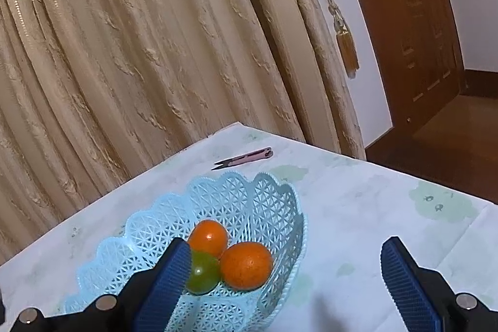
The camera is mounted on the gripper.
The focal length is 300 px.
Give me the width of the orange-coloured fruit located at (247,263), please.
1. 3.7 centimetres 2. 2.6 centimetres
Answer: 1
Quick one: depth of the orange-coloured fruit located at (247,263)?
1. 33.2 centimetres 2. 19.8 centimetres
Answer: 2
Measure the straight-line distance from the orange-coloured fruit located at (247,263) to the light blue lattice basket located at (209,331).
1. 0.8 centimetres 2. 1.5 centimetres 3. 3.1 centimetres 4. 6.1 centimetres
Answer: 4
